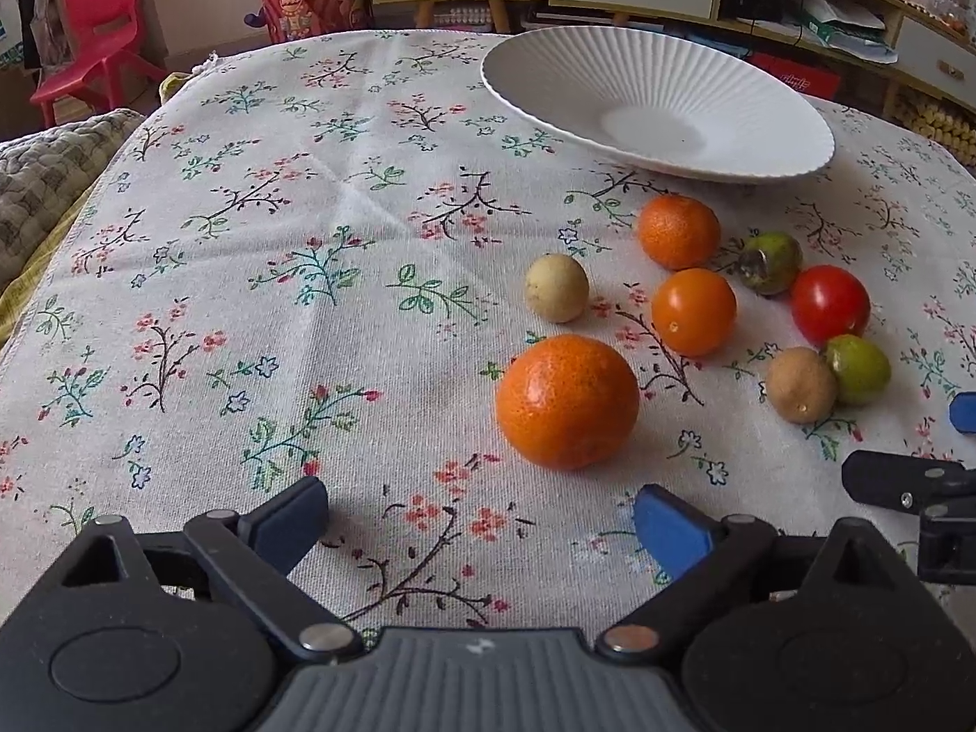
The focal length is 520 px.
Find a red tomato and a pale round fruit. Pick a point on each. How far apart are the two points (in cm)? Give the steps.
Red tomato: at (829, 304), depth ~ 17.4 cm
Pale round fruit: at (556, 287), depth ~ 18.8 cm
Offset across the image ~ 11.3 cm
Depth offset = 18.8 - 17.4 = 1.4 cm
Distance = sqrt(offset across the image**2 + depth offset**2) = sqrt(11.3**2 + 1.4**2) = 11.4 cm
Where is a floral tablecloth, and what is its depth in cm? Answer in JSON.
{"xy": [288, 282], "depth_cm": 21.4}
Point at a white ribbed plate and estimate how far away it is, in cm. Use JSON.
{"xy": [761, 101], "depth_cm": 27.7}
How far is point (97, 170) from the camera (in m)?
0.306
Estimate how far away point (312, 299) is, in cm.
20.7
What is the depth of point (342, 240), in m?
0.227
